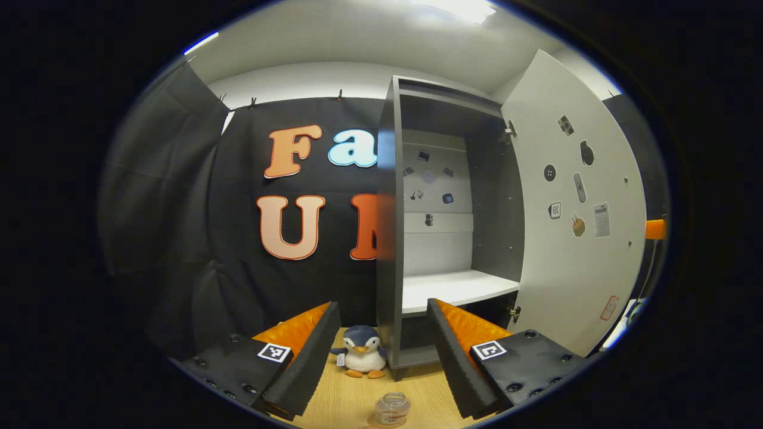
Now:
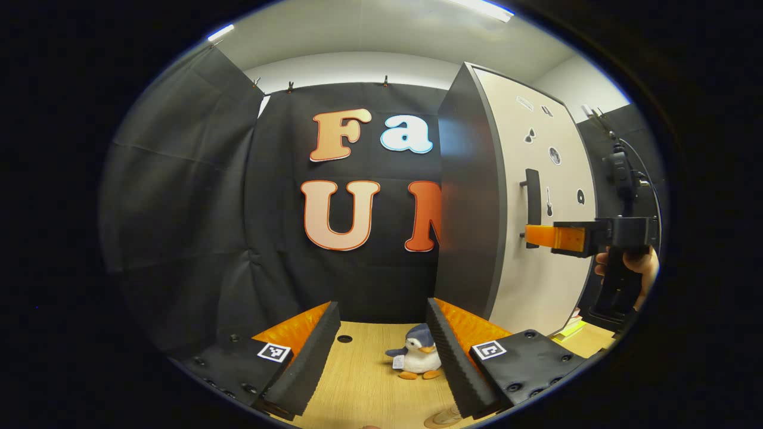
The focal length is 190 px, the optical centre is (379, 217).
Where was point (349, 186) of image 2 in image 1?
[298, 200]
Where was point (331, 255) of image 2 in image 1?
[286, 264]
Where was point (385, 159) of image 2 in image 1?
[331, 174]
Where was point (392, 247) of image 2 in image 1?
[338, 256]
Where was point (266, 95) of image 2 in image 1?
[230, 111]
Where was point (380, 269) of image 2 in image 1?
[328, 276]
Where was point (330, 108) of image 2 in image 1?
[285, 125]
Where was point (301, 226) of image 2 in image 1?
[258, 238]
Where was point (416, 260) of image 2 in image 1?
[360, 268]
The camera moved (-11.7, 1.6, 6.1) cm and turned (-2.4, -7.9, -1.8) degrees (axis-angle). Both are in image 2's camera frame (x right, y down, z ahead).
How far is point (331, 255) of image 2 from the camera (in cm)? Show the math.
Match in image 1: (286, 264)
Lens distortion: too large to triangulate
Depth ≈ 72.3 cm
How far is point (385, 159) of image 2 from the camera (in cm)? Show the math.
Match in image 1: (331, 174)
Lens distortion: too large to triangulate
Depth ≈ 74.1 cm
